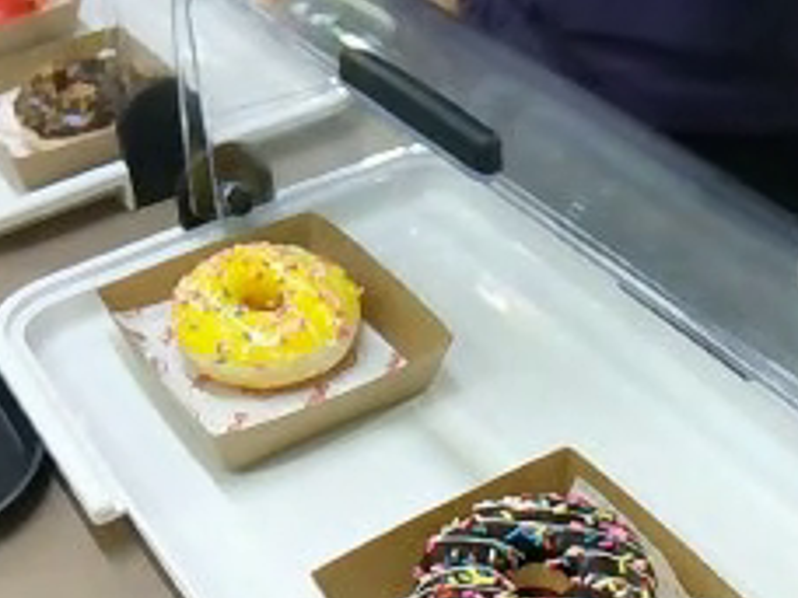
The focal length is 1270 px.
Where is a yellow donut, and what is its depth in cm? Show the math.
Pixel: (264, 312)
Edges: (173, 314), (358, 314)
Apparent span = 358 − 173 = 185 px
Real span ≈ 9.1 cm
Depth = focal length × real span ÷ apparent span = 1270 × 9.1 ÷ 185 = 62.5 cm
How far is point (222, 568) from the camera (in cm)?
52.1
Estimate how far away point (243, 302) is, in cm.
62.6
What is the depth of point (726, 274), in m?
0.387
